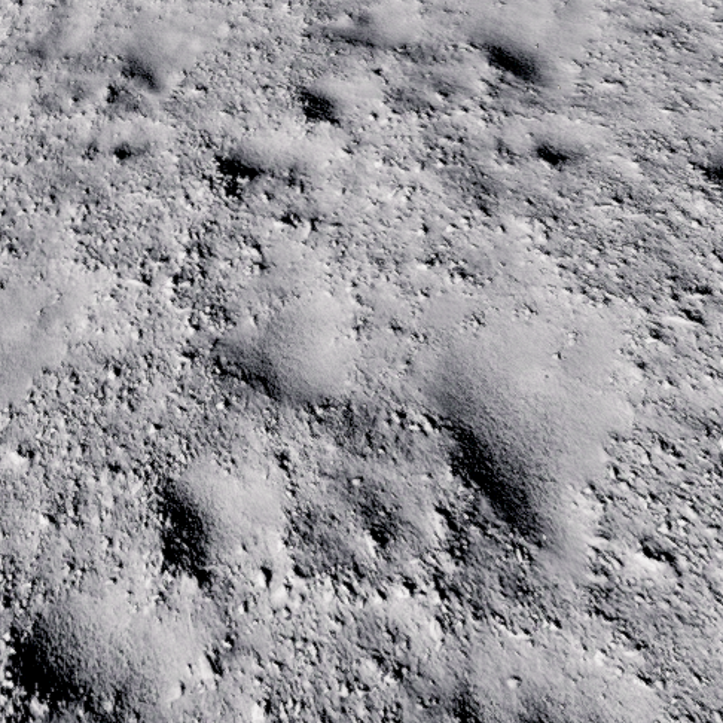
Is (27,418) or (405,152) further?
(405,152)

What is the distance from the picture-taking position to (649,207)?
12.4 feet

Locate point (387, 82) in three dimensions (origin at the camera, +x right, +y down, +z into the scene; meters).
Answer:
(0.25, -2.78, 4.96)

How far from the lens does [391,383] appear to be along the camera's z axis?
3.27 metres

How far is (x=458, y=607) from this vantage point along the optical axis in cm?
255

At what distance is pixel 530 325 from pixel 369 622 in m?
2.19

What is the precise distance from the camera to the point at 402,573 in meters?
2.67

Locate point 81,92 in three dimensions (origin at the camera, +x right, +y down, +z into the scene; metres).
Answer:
(-3.22, -3.06, 5.55)

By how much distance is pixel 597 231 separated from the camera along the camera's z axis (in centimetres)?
372

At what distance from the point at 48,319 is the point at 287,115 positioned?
2969 mm

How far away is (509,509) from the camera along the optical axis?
109 inches

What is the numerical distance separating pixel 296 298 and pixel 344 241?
0.65m

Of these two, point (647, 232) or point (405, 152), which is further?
point (405, 152)

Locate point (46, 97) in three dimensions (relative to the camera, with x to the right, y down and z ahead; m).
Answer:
(-3.65, -3.04, 5.59)

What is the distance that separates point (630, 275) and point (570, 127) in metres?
1.66

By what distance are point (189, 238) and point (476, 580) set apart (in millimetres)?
3528

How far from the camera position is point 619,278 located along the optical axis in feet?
11.4

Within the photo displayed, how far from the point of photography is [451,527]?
2.76m

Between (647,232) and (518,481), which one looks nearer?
(518,481)

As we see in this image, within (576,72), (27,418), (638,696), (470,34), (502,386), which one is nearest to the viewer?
(638,696)

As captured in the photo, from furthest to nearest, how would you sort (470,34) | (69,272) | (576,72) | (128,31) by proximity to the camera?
(128,31) > (470,34) > (576,72) > (69,272)

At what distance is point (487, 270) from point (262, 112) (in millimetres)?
2981

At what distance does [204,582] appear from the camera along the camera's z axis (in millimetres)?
2762
